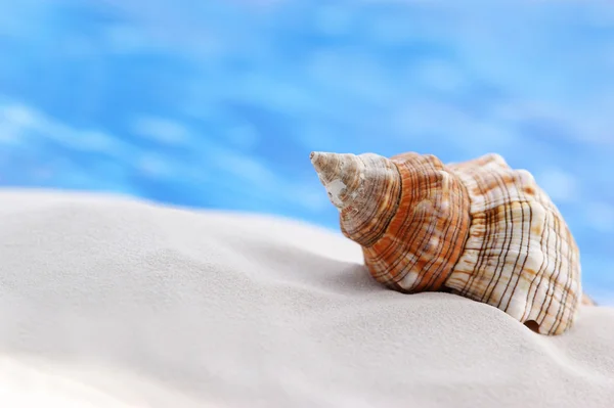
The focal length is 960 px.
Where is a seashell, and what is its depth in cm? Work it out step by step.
Location: (459, 232)
Edge pixels: (312, 163), (590, 302)
Span in pixels = sqrt((590 - 312)^2 + (302 - 163)^2) = 311 px
Actual span ≈ 9.0 cm
Distance = focal length * actual span / span in pixels = 960 * 9.0 / 311 = 27.8 cm
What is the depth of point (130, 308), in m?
0.234
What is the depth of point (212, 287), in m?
0.250
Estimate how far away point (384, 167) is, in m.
0.280
